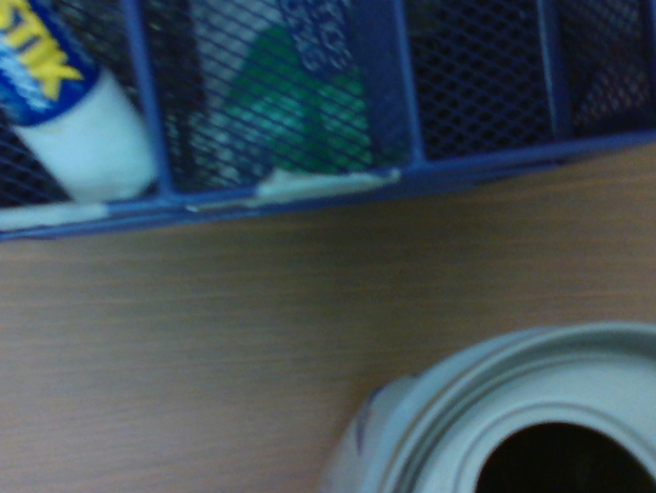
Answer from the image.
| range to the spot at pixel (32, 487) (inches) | 10 |
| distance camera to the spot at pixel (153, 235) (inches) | 10 |
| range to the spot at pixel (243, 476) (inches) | 11 |
